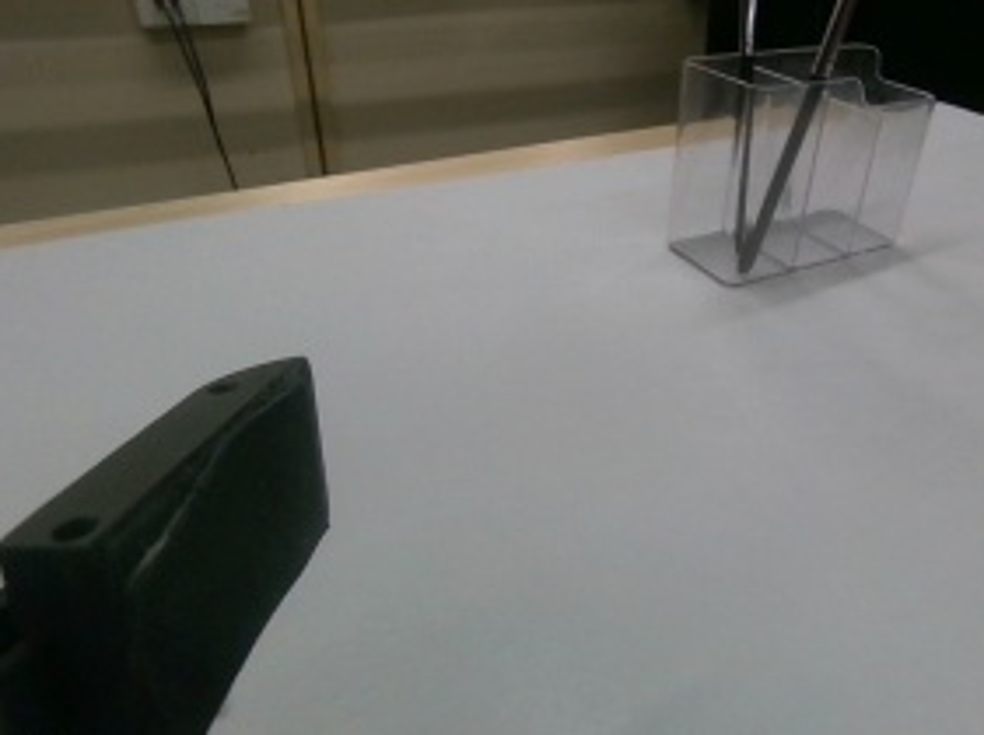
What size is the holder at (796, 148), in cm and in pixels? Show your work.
Real size: about 13.1 cm
Edge pixels: (677, 166), (915, 166)
Apparent size = 915 - 677 = 238 px
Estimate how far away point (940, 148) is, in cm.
59.9
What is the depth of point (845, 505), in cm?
25.7
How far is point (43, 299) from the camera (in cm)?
34.5
